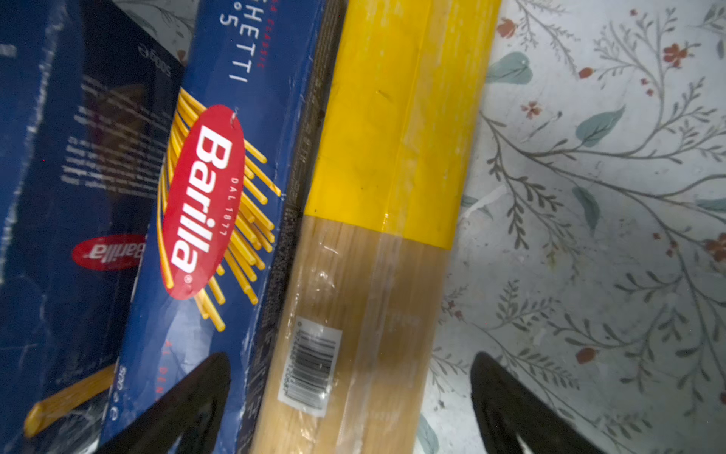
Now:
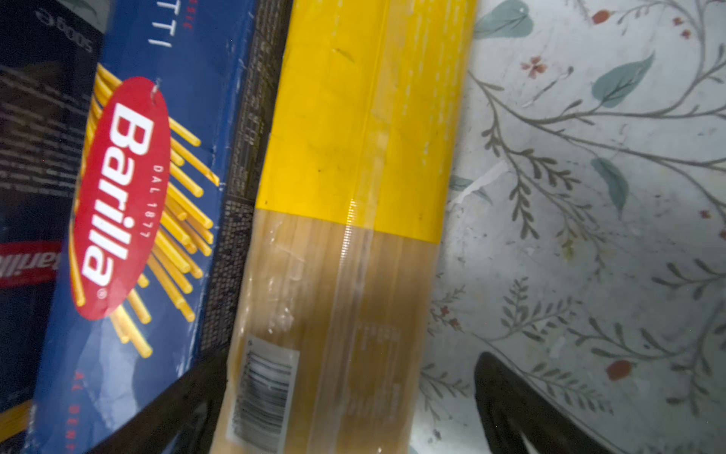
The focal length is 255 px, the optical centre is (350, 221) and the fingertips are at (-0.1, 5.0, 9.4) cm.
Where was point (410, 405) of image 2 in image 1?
[423, 378]
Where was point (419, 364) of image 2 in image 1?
[431, 346]
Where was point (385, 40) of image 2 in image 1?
[417, 86]
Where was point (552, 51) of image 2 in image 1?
[546, 97]
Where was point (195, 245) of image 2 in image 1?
[260, 243]
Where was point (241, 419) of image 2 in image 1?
[291, 383]
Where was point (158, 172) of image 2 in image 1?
[234, 183]
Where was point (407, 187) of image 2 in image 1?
[430, 204]
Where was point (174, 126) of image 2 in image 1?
[248, 147]
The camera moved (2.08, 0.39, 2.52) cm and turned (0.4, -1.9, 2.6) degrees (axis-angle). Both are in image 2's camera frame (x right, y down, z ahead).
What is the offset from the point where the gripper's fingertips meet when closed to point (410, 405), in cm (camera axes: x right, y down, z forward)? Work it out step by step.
Same point in image 1: (423, 378)
Lens distortion: small
Without the rotation = (423, 378) rotated by (-0.4, 1.9, -2.6) degrees = (440, 378)
Parallax in x = 440 - 410 = 30 px
Pixels from centre = 440 - 350 = 90 px
Depth = (focal length × move right - pixels from centre × move ahead) / parallax = (255 × 2.08 - 90 × 2.52) / 30 = (530.4 - 226.8) / 30 = 303.6 / 30 = 10.1 cm
Right of the camera ≈ 2.4 cm
Down from the camera ≈ 6.8 cm
From the fingertips = (right, down, depth) - fingertips = (2.4, 6.8, 10.1) - (-0.1, 5.0, 9.4) = (2.5, 1.8, 0.7) cm
Between the fingers? no
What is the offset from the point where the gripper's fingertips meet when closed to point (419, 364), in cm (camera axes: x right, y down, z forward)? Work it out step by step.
Same point in image 1: (431, 346)
Lens distortion: small
Without the rotation = (431, 346) rotated by (-0.4, 1.9, -2.6) degrees = (446, 346)
Parallax in x = 446 - 419 = 27 px
Pixels from centre = 446 - 350 = 96 px
Depth = (focal length × move right - pixels from centre × move ahead) / parallax = (255 × 2.08 - 96 × 2.52) / 27 = (530.4 - 241.92) / 27 = 288.48 / 27 = 10.7 cm
Right of the camera ≈ 2.9 cm
Down from the camera ≈ 5.6 cm
From the fingertips = (right, down, depth) - fingertips = (2.9, 5.6, 10.7) - (-0.1, 5.0, 9.4) = (3.0, 0.6, 1.3) cm
Between the fingers? maybe
